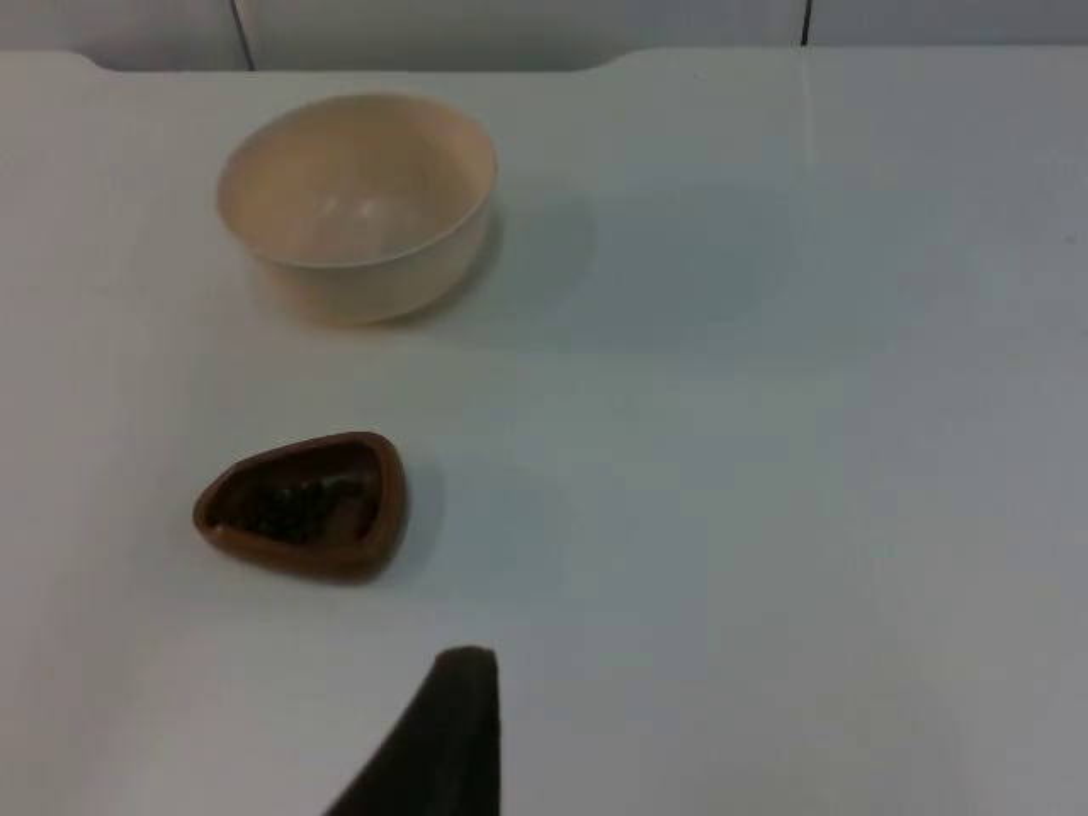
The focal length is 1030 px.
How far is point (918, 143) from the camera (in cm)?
63.5
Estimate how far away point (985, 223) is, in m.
0.584
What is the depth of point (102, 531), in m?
0.487
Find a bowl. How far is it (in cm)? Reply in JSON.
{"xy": [357, 196], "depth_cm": 60.8}
